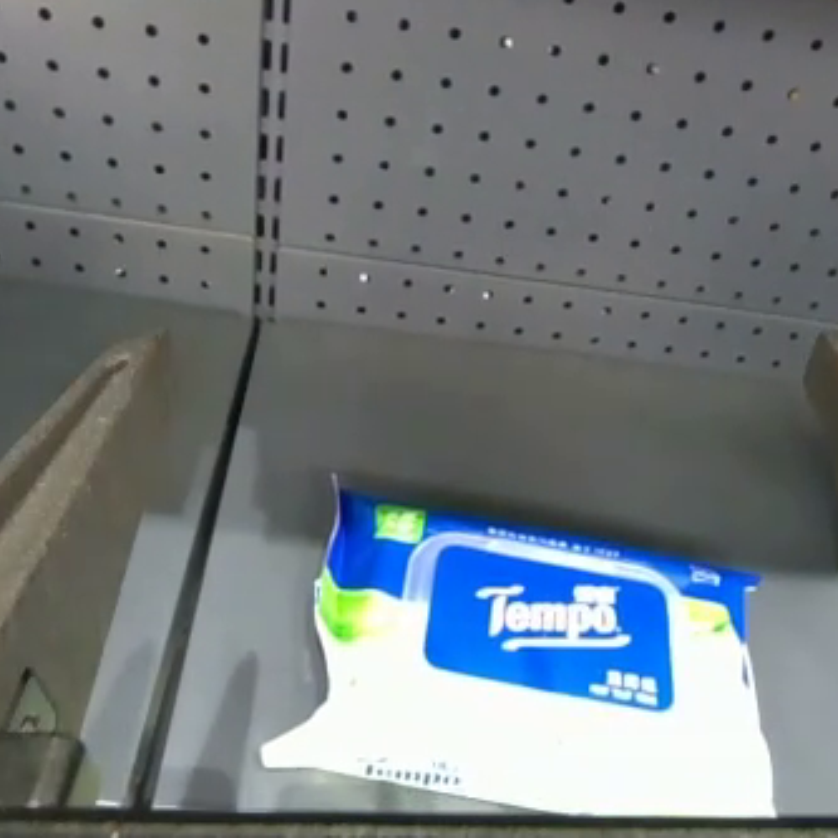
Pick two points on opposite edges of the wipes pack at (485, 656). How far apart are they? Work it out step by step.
True span ≈ 17.6 cm
Edge pixels: (317, 629), (752, 699)
Apparent span = √((752 - 317)² + (699 - 629)²) = 441 px
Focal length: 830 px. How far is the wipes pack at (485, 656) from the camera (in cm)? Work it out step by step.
Depth = focal length · true span / apparent span = 830 · 17.6 / 441 = 33.1 cm
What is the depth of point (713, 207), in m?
0.460
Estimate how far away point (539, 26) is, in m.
0.395
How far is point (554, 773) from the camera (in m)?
0.294
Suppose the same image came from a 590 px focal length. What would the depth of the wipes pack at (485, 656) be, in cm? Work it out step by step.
Depth = focal length · true span / apparent span = 590 · 17.6 / 441 = 23.5 cm
